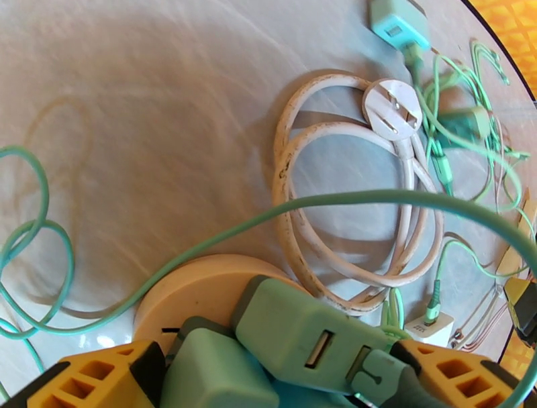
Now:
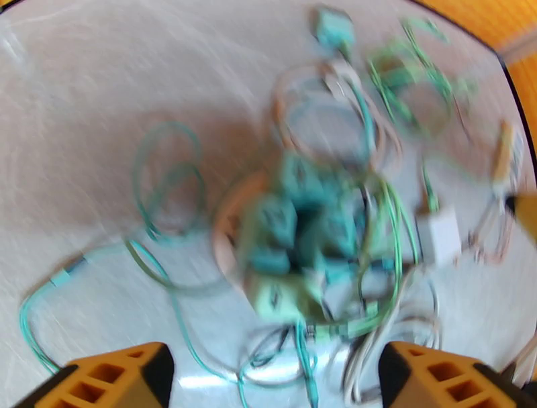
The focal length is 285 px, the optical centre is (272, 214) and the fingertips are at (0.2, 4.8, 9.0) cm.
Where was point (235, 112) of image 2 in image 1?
[191, 139]
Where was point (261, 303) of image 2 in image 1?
out of view
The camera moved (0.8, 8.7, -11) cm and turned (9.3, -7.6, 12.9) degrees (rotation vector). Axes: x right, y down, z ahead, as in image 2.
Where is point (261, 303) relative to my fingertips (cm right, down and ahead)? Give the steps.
Match in image 1: out of view, so can't triangulate
Depth ≈ 15.5 cm
Right of the camera ≈ -0.6 cm
Down from the camera ≈ 5.0 cm
From the fingertips = (right, down, depth) − fingertips = (-0.6, 5.0, 15.5) − (0.2, 4.8, 9.0) = (-0.8, 0.2, 6.5) cm
Would closing now pinch that exact spot? no
